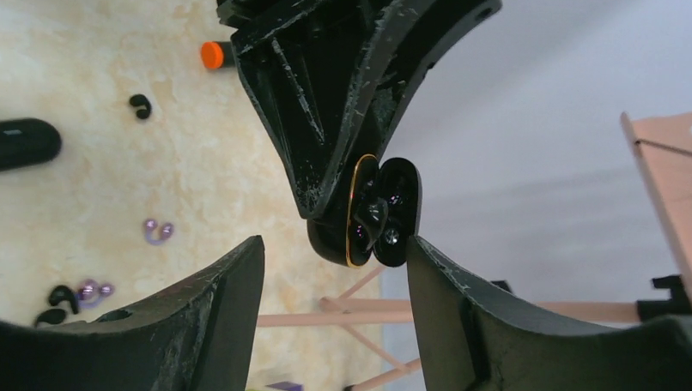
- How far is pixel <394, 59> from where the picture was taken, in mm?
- Roughly 169mm.
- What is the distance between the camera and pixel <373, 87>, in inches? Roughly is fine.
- Roughly 6in.
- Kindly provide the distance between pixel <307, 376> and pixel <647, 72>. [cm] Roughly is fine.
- Roughly 70cm.
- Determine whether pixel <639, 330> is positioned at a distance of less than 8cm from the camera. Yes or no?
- Yes.
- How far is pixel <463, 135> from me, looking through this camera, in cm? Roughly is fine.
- Roughly 72cm.
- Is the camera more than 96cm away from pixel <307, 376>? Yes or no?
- No.
